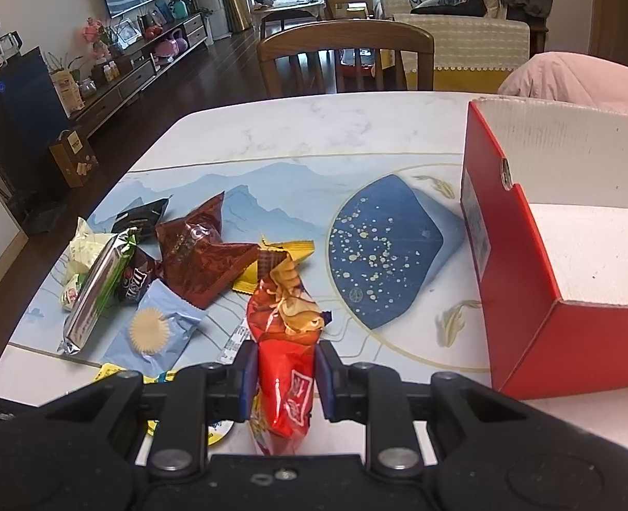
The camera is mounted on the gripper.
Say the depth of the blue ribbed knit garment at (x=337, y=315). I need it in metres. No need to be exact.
Not in view
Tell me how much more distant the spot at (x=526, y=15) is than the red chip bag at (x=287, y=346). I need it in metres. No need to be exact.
1.35
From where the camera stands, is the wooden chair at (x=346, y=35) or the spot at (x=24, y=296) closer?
wooden chair at (x=346, y=35)
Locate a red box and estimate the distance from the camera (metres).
(x=574, y=331), 0.15 m
